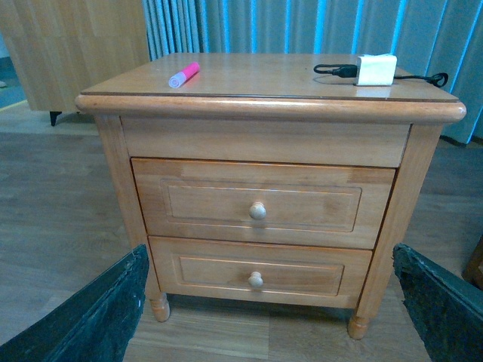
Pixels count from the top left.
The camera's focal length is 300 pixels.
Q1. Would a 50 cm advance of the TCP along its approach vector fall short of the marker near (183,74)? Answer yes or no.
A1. no

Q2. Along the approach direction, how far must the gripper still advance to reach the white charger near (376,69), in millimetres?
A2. 349 mm

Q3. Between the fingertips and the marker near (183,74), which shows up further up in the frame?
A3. the marker near (183,74)

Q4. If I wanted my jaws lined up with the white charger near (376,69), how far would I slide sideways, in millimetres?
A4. 171 mm to the right

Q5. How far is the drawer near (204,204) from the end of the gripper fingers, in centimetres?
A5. 37 cm

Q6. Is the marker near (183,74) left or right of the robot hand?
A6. left

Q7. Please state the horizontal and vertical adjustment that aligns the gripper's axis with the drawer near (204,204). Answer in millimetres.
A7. 67 mm to the left, 190 mm down

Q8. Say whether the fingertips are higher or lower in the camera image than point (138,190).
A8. lower

